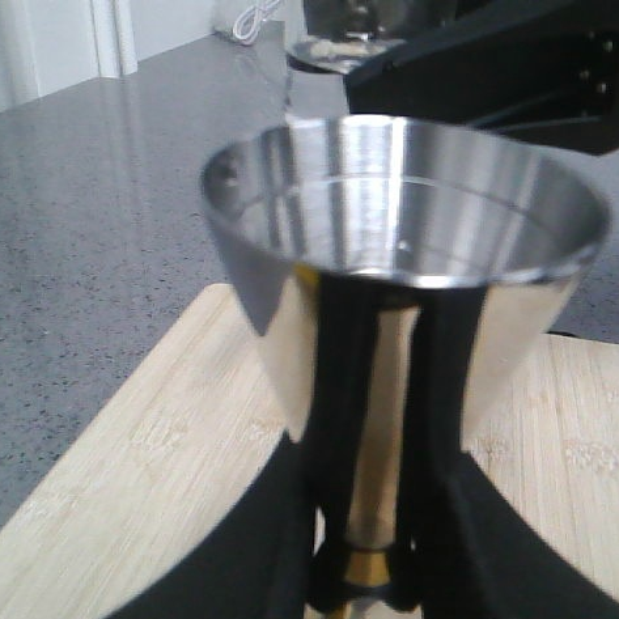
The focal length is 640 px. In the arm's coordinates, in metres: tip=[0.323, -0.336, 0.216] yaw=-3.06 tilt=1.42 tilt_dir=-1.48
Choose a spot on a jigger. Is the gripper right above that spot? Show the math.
Jigger: pixel (405, 261)
Spot straight below the gripper: (370, 471)
Error right in the image ~ 0.004 m
Error up in the image ~ -0.002 m
Image right, in the arm's axes = (cos(yaw), sin(yaw)) = (cos(-3.06), sin(-3.06)) = (-0.997, -0.082)
Image up, in the arm's axes = (-sin(yaw), cos(yaw)) = (0.082, -0.997)
Move = error right * image right + error up * image up = 0.004 * (-0.997, -0.082) + (-0.002) * (0.082, -0.997) = (-0.004, 0.002) m
Target = tip + move = (0.323, -0.336) + (-0.004, 0.002) = (0.319, -0.334) m
Length of the move = sqrt((-0.004)**2 + 0.002**2) = 0.004 m
Lined up (within 0.02 m)? 0.004 < 0.02, so yes
